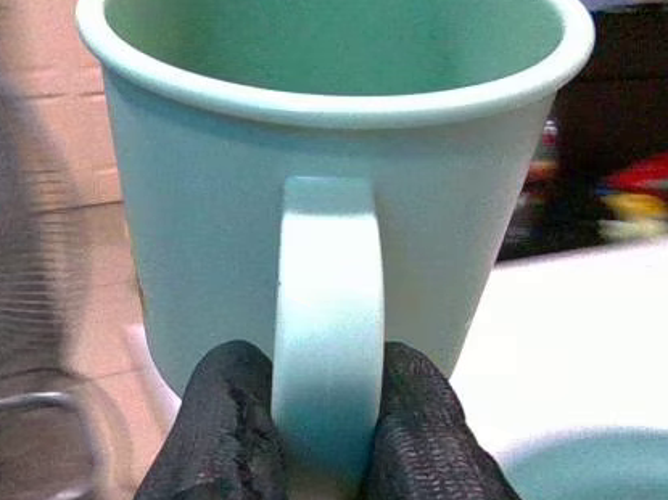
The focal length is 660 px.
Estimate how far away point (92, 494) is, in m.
0.704
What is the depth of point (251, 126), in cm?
8.7
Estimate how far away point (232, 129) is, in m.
0.089
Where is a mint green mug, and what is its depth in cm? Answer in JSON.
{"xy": [332, 148], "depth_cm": 8.6}
